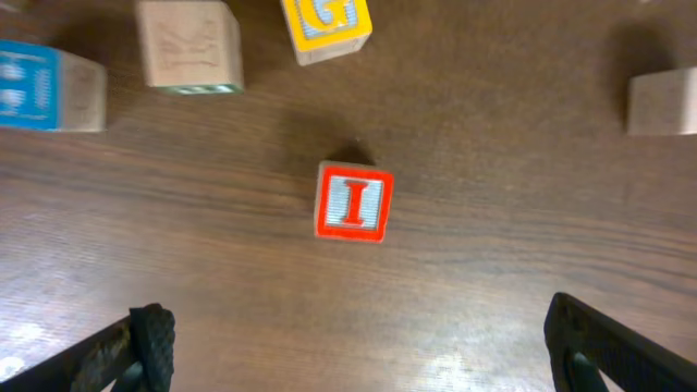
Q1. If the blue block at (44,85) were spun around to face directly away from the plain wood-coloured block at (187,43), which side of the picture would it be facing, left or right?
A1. Left.

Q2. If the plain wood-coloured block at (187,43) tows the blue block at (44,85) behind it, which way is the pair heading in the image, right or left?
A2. Right.

